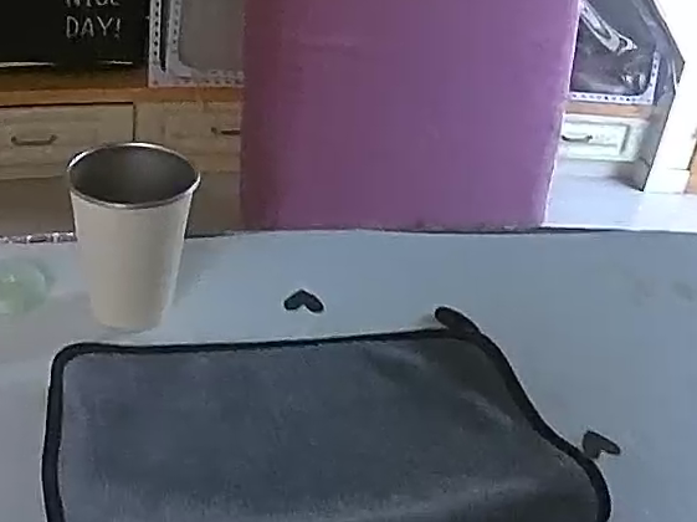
Input: What's the minimum gripper opening that fits around the smooth metal-rimmed cup? Roughly is fine. Spell it out.
Output: seven centimetres
Input: Camera-to-grey towel at <313, 460> range? Roughly is fine. Spell it out.
Output: fifty-two centimetres
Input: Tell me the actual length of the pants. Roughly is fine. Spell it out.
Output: not in view
